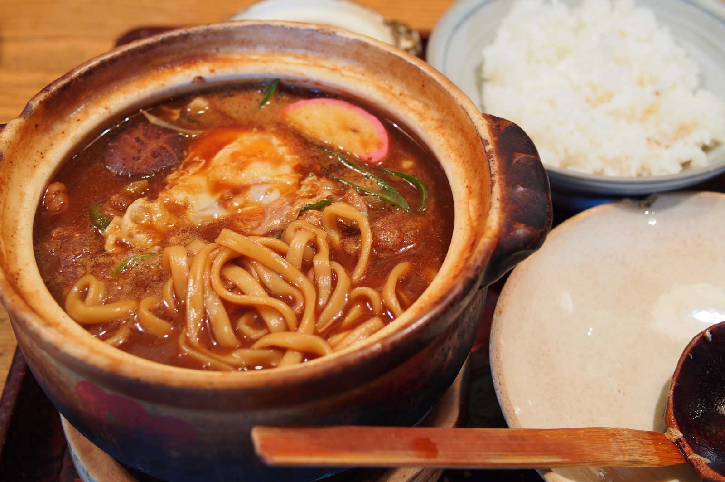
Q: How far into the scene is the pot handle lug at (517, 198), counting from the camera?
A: About 0.308m.
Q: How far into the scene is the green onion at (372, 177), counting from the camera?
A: About 0.374m.
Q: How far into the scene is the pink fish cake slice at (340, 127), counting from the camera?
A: About 0.387m.
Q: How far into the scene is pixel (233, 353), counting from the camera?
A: About 0.304m.
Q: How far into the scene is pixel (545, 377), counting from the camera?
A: About 0.381m.
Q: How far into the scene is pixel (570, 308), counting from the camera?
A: About 0.410m.
